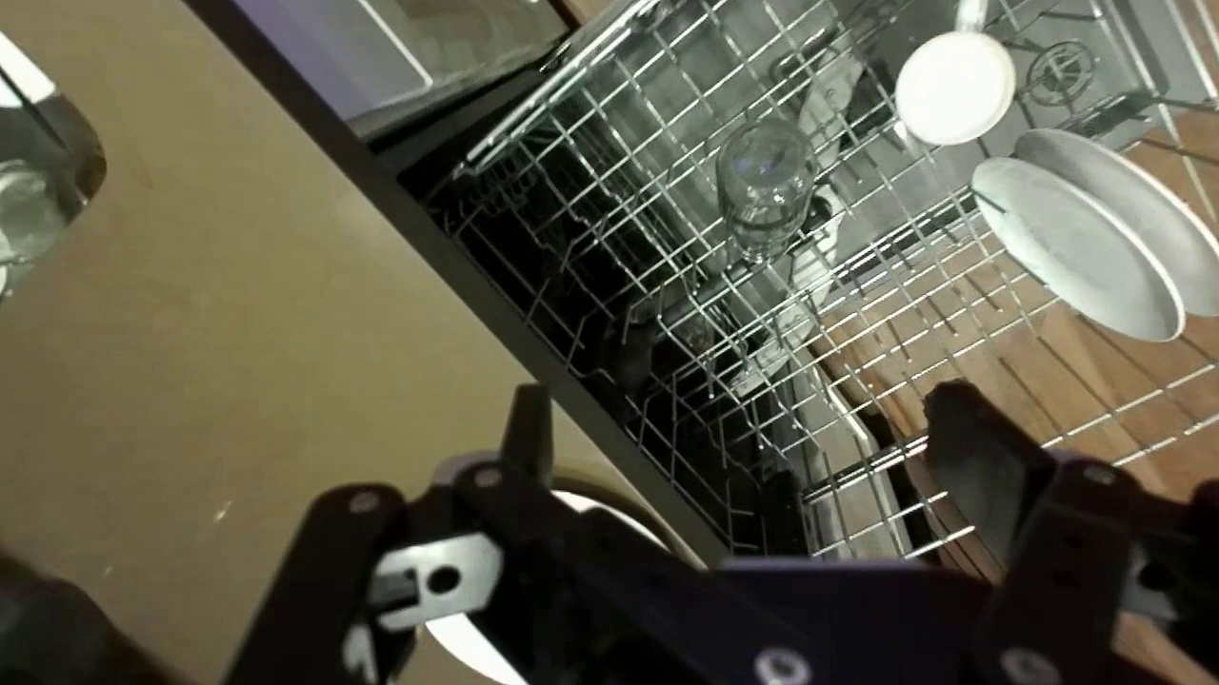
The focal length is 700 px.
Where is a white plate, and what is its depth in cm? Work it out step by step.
Pixel: (1064, 234)
Opposite edges: (981, 164), (1179, 333)
Apparent span = √((1179 − 981)² + (333 − 164)²) = 260 px
Real span ≈ 19.1 cm
Depth = focal length × real span ÷ apparent span = 700 × 19.1 ÷ 260 = 51.4 cm
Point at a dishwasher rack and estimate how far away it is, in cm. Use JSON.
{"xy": [573, 205], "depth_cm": 70.9}
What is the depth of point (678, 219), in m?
0.716
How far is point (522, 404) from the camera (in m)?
0.142
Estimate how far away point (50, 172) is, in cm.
58.4
